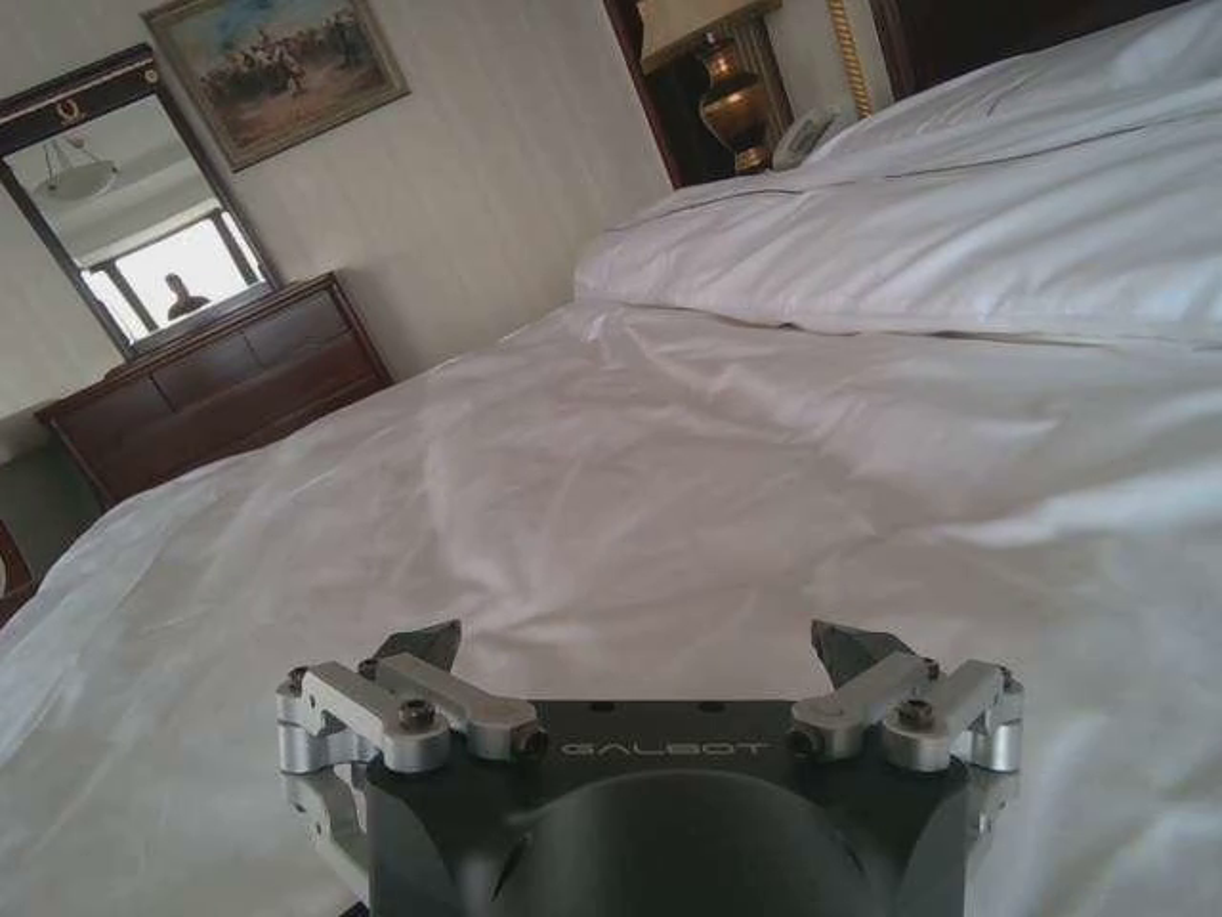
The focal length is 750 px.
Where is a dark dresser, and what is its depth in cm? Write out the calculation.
Pixel: (226, 390)
Edge pixels: (77, 462), (361, 324)
Size in pixels = √((361 − 77)² + (462 − 324)²) = 316 px
Real size ≈ 113.9 cm
Depth = focal length × real size / size in pixels = 750 × 113.9 / 316 = 270.3 cm
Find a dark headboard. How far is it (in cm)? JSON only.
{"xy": [936, 39], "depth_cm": 169.8}
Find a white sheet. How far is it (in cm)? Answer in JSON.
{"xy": [634, 491], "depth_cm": 59.6}
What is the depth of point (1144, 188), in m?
0.456
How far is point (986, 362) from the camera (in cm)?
51.6
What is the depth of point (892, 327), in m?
0.636
